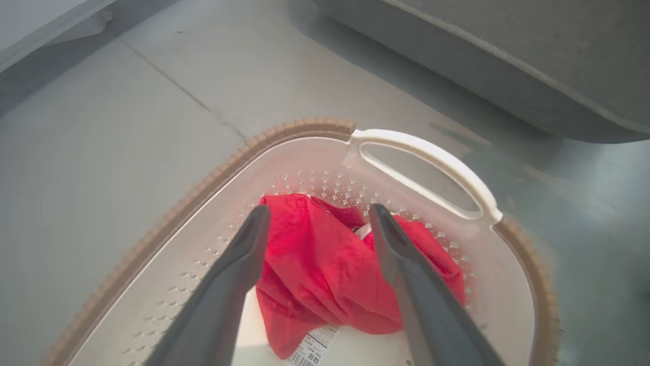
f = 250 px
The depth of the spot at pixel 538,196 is 318 millimetres.
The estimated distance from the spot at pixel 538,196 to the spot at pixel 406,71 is 267 millimetres.
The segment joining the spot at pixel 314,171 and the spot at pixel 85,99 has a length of 407 millimetres.
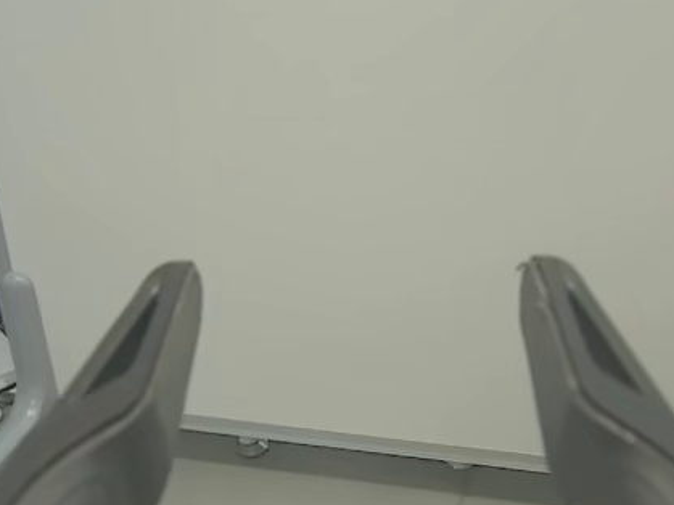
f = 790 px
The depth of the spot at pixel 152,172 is 746 millimetres.
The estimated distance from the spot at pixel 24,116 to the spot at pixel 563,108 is 498 millimetres.
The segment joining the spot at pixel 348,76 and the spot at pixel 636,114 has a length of 235 millimetres.
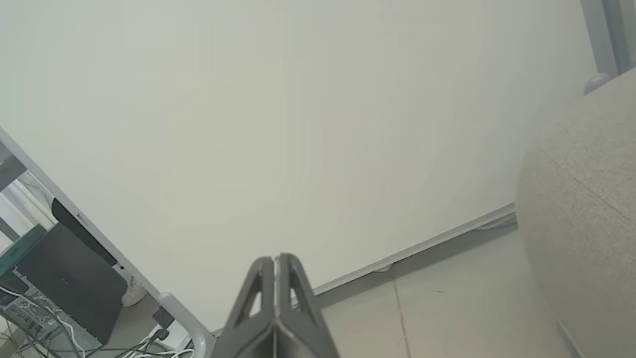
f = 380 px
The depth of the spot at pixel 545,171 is 388 millimetres.
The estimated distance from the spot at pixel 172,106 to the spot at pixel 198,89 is 56 millimetres.
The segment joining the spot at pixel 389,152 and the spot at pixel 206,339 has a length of 590 millimetres.
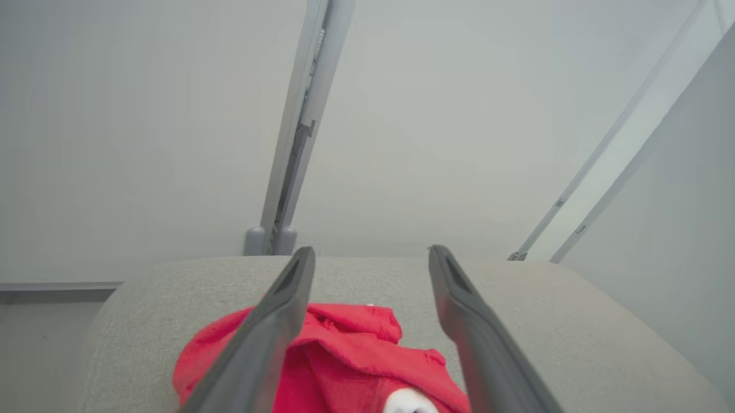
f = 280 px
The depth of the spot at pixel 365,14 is 466 millimetres.
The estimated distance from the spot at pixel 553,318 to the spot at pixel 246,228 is 589 millimetres.
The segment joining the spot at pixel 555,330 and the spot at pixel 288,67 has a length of 572 millimetres.
